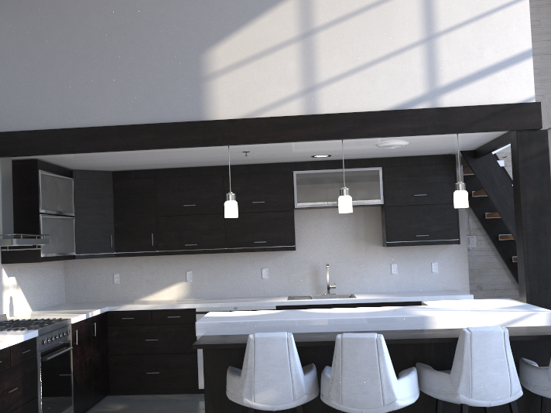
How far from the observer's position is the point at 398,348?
4.43 metres

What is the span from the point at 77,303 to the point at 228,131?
3.25 meters

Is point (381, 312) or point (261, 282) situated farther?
point (261, 282)

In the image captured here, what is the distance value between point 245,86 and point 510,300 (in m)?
2.54

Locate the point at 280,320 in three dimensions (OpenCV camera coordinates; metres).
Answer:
(0.03, 0.74, 4.47)

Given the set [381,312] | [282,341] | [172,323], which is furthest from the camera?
[172,323]

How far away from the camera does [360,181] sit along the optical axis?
278 inches

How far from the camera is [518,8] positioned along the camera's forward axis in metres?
5.08

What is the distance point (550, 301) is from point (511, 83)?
1.58 meters

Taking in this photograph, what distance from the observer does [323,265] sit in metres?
7.36

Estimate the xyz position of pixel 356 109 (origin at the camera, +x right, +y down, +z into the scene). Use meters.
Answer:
(0.59, -0.72, 5.10)

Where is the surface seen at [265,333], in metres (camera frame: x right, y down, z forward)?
(-0.06, 0.74, 3.96)

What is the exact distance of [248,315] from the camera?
4.76 m

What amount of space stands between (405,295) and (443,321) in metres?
2.37

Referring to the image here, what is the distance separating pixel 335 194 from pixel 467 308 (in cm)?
257

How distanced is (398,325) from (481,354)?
675 mm

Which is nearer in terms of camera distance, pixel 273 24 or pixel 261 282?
pixel 273 24

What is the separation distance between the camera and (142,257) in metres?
7.45

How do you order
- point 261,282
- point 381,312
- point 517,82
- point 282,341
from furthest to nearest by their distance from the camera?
point 261,282 → point 517,82 → point 381,312 → point 282,341

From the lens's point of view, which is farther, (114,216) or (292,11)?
(114,216)

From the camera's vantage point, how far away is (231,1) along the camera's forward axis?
5178 mm

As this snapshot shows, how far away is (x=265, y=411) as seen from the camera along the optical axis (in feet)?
14.6

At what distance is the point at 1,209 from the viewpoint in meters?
5.31
